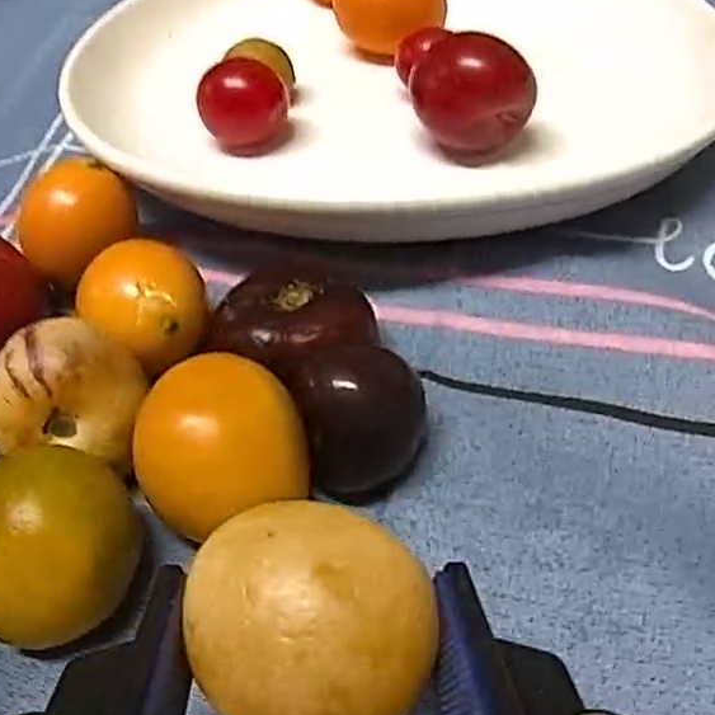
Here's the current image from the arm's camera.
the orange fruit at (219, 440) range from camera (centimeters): 15
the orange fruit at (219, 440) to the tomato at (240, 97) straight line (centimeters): 14
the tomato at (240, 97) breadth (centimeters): 3
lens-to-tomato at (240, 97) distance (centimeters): 24
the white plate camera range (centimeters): 26
